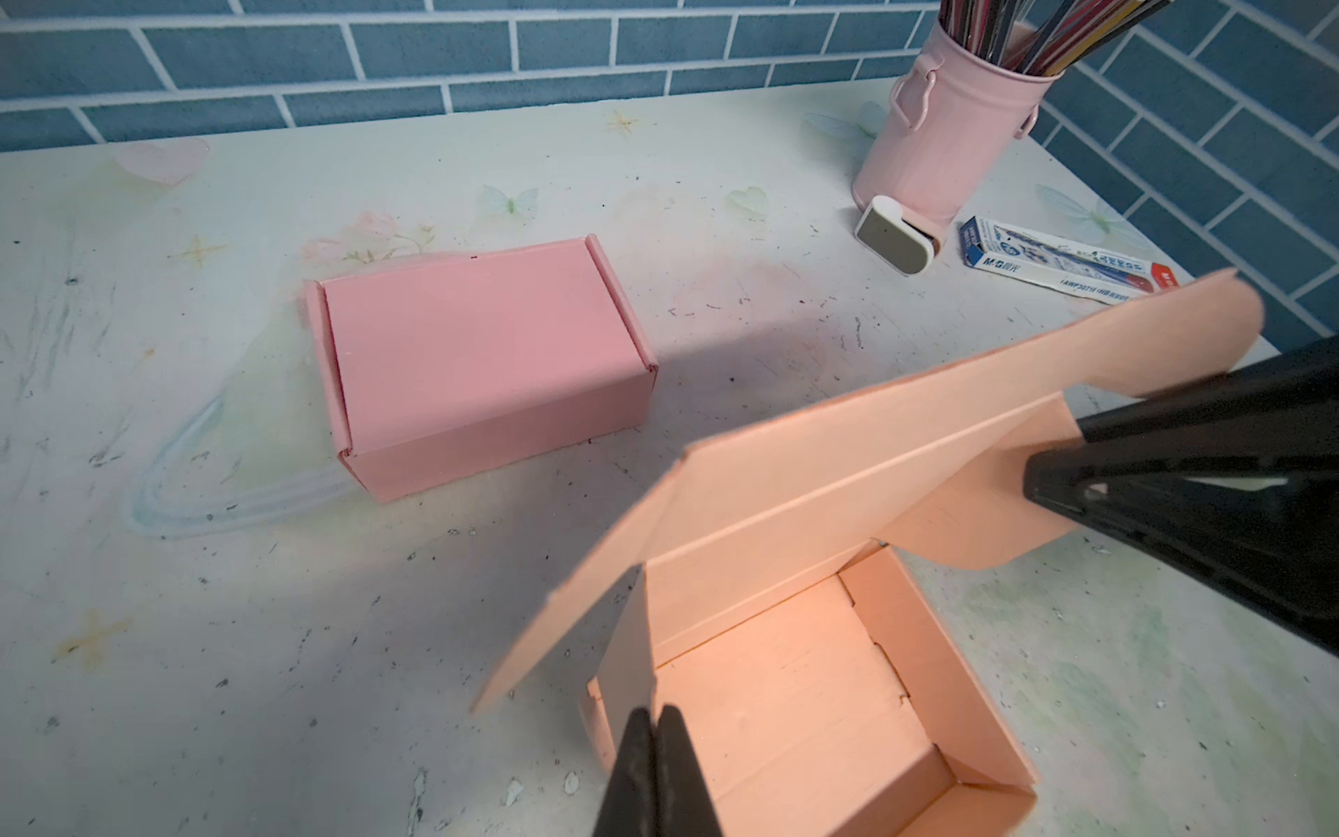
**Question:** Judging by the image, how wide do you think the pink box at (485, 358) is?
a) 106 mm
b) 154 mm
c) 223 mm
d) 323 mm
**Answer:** b

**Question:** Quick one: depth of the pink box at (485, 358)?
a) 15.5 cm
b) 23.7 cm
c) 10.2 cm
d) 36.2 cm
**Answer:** b

